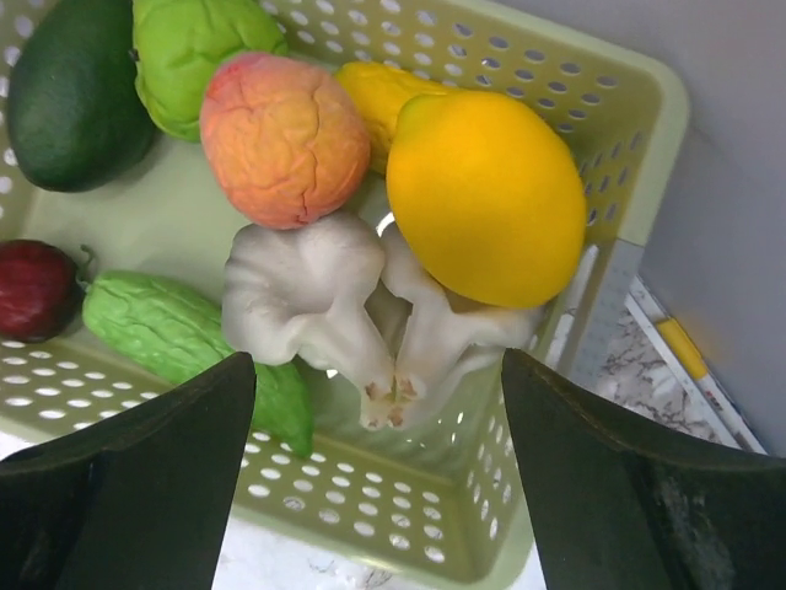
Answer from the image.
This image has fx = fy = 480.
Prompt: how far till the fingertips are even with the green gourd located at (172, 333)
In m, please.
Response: 0.050

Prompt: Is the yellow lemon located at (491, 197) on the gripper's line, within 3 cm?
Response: No.

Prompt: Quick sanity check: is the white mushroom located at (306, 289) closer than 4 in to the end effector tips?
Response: Yes.

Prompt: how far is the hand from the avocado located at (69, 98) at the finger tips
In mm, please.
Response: 186

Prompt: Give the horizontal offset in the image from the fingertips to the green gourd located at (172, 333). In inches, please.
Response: 3.8 to the left

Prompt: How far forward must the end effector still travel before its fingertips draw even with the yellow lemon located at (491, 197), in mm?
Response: 42

